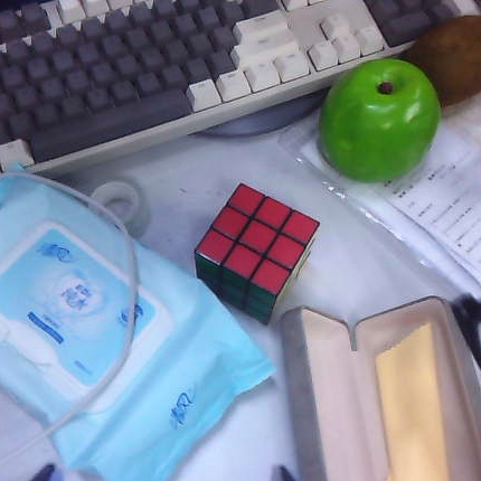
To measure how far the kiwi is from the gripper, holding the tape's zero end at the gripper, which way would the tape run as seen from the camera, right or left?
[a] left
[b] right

b

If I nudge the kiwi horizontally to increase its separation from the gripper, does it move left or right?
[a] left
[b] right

b

